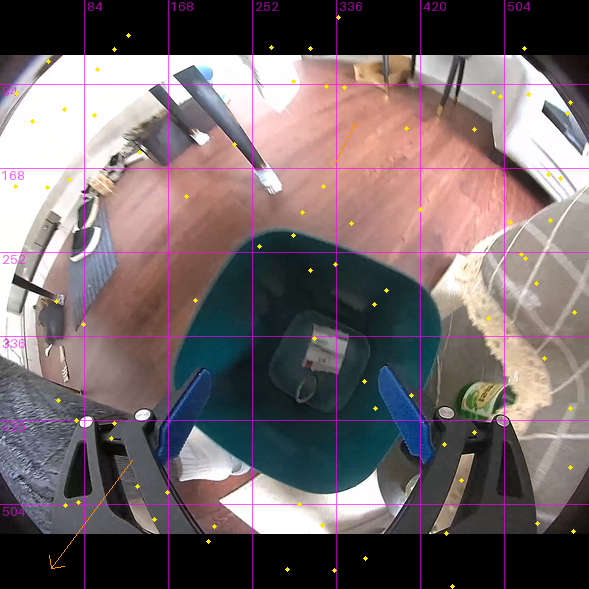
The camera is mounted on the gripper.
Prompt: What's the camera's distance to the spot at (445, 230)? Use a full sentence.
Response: In camera coordinates, the spot at (445, 230) has a depth of 18.9 inches.

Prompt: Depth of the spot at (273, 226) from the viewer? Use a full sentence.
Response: The z-distance from the camera to the spot at (273, 226) is 22.1 inches.

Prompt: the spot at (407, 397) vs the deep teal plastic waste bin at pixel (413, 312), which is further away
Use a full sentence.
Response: Of the spot at (407, 397) and the deep teal plastic waste bin at pixel (413, 312), the more distant from the viewpoint is the deep teal plastic waste bin at pixel (413, 312).

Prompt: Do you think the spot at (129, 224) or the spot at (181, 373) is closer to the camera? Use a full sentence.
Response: Of the spot at (181, 373) and the spot at (129, 224), the one nearer the lens is the spot at (181, 373).

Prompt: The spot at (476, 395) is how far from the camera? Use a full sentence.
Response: The photo places the spot at (476, 395) at a depth of 8.7 inches.

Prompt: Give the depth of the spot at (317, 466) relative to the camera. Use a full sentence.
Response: Relative to the camera, the spot at (317, 466) sits at a depth of 7.6 inches.

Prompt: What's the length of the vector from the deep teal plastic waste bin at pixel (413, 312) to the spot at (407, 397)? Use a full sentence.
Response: Measured point to point, the deep teal plastic waste bin at pixel (413, 312) and the spot at (407, 397) are 6.4 inches apart.

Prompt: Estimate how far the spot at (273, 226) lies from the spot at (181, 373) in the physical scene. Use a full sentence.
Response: The distance separating the spot at (181, 373) and the spot at (273, 226) is roughly 17.6 inches.

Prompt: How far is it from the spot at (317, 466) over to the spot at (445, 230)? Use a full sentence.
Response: The Euclidean distance from the spot at (317, 466) to the spot at (445, 230) measures 23.7 inches.

